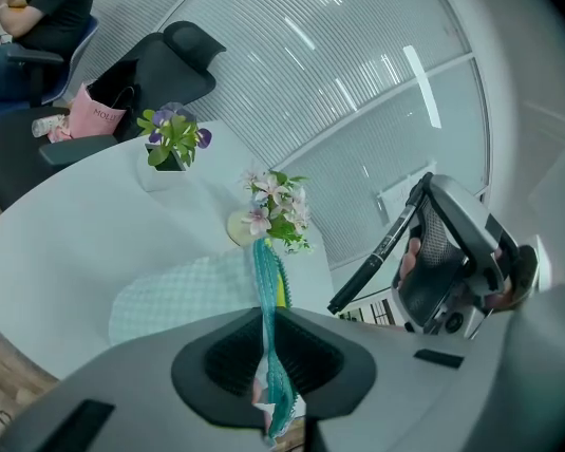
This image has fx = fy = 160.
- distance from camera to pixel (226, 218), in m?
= 0.39
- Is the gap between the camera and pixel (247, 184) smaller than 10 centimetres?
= No
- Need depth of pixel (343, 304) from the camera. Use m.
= 0.10
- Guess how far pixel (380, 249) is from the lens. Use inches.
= 4
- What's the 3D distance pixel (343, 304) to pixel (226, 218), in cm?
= 35
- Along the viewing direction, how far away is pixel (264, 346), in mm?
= 92
